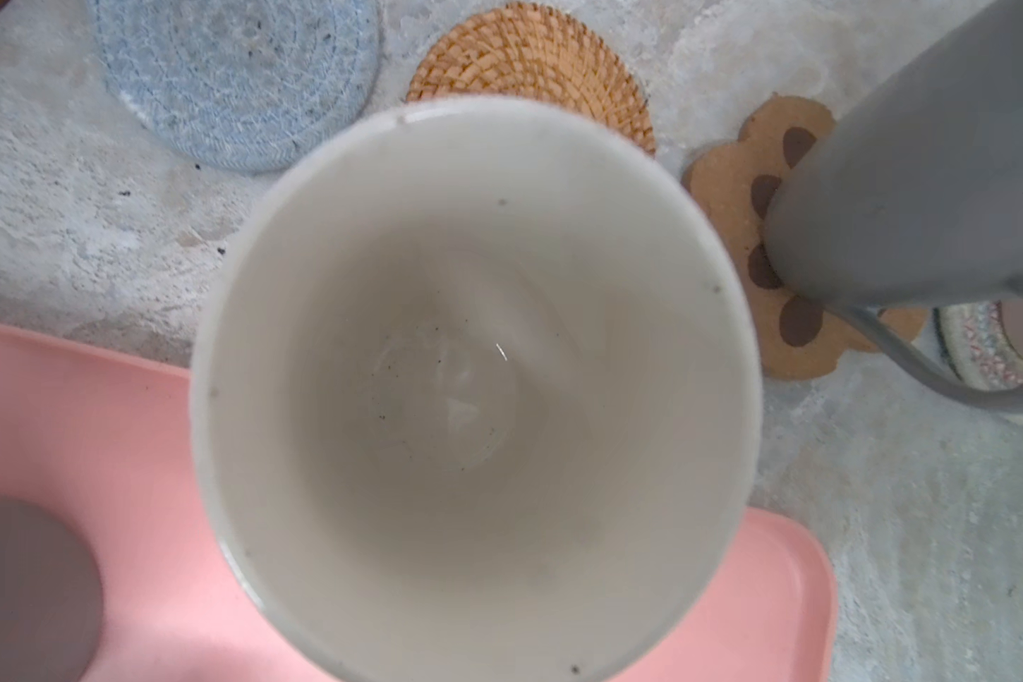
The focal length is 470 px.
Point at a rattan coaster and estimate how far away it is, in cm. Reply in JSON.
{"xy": [519, 50], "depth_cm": 20.4}
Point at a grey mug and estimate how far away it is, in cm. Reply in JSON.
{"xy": [971, 191], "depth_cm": 12.9}
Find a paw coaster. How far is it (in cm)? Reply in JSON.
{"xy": [735, 176], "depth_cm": 21.5}
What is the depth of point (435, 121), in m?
0.070
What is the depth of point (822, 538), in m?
0.219
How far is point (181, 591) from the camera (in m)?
0.179
